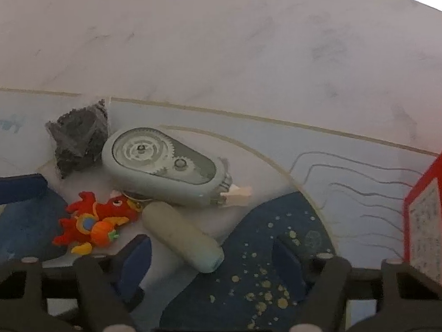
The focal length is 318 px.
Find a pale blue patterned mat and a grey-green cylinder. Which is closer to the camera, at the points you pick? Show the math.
Pale blue patterned mat: pixel (8, 142), depth ≈ 23.5 cm
Grey-green cylinder: pixel (182, 234), depth ≈ 16.6 cm
Comparison: 16.6 < 23.5
Closer to the camera: grey-green cylinder
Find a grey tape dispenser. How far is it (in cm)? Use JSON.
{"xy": [163, 167], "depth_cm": 18.9}
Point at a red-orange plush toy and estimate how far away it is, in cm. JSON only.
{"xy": [95, 221], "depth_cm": 17.9}
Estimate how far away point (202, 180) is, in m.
0.185
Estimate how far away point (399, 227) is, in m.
0.179
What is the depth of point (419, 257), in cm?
14.8
